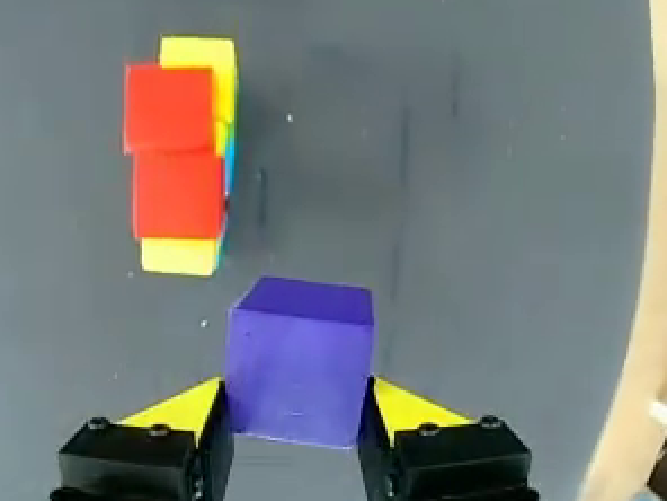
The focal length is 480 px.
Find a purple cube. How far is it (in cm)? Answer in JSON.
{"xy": [300, 335], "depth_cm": 9.3}
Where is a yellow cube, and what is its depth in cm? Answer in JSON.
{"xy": [165, 256], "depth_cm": 18.7}
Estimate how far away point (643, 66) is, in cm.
30.0
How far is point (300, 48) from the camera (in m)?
0.273
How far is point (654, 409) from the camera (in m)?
1.181
